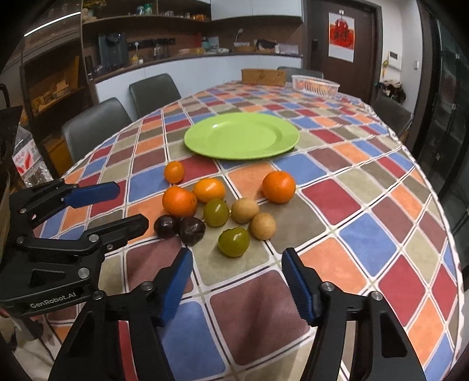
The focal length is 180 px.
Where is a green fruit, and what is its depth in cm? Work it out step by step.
Position in the image: (233, 241)
Edges: (218, 246), (249, 238)
Size in the image = sqrt((249 - 218)**2 + (246 - 238)**2) = 32 px
True size ~ 2.9 cm
Depth = focal length * true size / size in the image = 180 * 2.9 / 32 = 16.3 cm
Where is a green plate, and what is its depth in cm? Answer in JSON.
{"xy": [235, 135], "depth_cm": 34.4}
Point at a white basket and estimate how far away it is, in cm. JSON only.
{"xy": [303, 83], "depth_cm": 72.1}
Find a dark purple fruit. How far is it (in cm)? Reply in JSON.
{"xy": [191, 228], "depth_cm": 16.7}
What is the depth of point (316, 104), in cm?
56.9
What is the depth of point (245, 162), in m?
0.280
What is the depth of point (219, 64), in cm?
159.3
